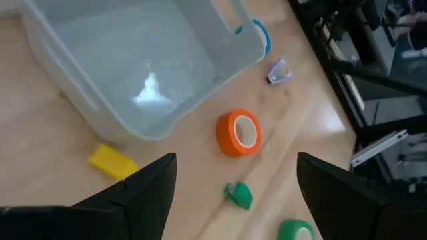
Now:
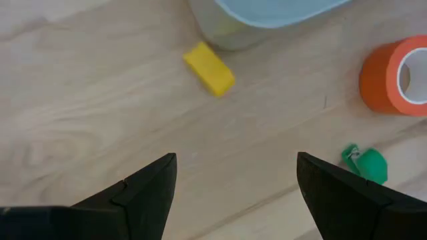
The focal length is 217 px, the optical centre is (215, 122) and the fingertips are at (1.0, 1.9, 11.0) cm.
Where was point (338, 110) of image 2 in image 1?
[211, 162]
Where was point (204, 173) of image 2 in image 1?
out of view
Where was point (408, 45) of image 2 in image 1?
[234, 114]
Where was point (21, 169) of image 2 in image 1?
out of view
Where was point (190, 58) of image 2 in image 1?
[95, 159]
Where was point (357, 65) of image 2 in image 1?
[213, 130]
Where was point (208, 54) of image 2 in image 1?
[110, 152]
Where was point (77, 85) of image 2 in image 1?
out of view
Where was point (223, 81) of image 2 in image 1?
[128, 169]
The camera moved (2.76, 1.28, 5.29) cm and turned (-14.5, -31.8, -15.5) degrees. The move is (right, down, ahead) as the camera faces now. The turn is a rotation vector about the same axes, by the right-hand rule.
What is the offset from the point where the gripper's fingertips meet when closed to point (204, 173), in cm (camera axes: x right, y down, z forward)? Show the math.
In image 1: out of view, so can't triangulate
Depth ≈ 17.3 cm
Right of the camera = (x - centre x) * depth / focal length = (204 - 215) * 17.3 / 217 = -0.9 cm
Down from the camera = (y - centre y) * depth / focal length = (173 - 122) * 17.3 / 217 = 4.1 cm
Offset = (right, down, depth) - fingertips = (-0.9, 4.1, 17.3) - (1.0, 1.9, 11.0) = (-1.9, 2.2, 6.3) cm
Between the fingers? no
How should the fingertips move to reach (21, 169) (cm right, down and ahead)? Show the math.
In image 1: out of view, so can't triangulate
Depth ≈ 15.4 cm
Right of the camera = (x - centre x) * depth / focal length = (21 - 215) * 15.4 / 217 = -13.8 cm
Down from the camera = (y - centre y) * depth / focal length = (169 - 122) * 15.4 / 217 = 3.3 cm
Offset = (right, down, depth) - fingertips = (-13.8, 3.3, 15.4) - (1.0, 1.9, 11.0) = (-14.8, 1.4, 4.4) cm
Between the fingers? no
